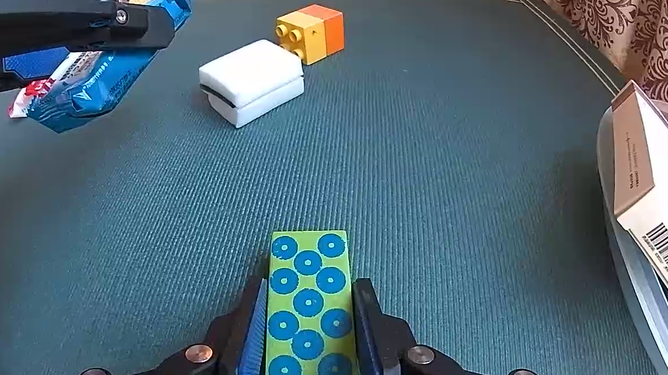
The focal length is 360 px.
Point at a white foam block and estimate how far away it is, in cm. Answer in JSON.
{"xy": [237, 115], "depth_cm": 20.0}
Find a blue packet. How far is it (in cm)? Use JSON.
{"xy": [97, 81], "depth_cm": 10.6}
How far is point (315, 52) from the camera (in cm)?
24.5
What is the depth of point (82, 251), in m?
0.156
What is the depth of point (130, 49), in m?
0.116
